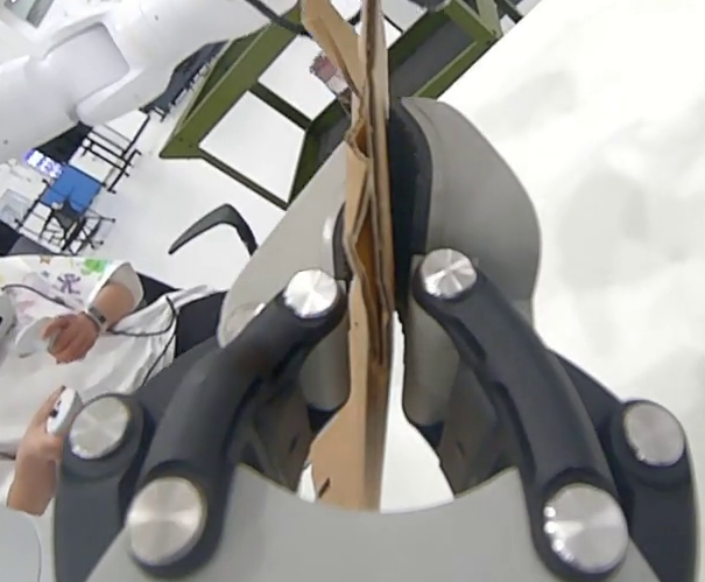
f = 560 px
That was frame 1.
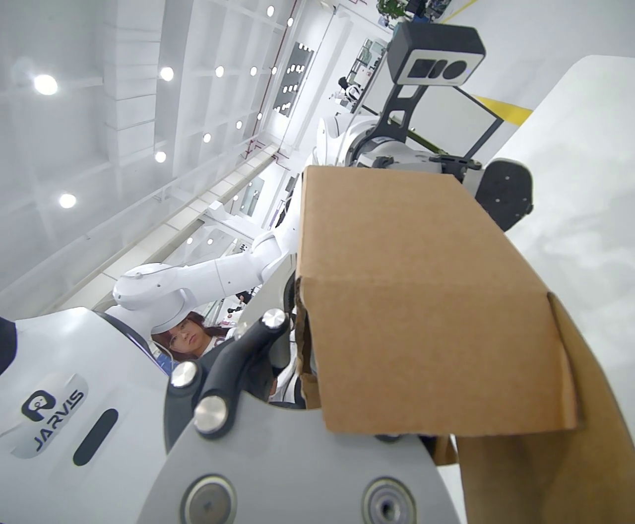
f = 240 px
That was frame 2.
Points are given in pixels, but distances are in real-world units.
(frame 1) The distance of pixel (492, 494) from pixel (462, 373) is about 2 centimetres.
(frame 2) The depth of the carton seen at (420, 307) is 7 centimetres.
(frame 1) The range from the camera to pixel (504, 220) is 10 centimetres.
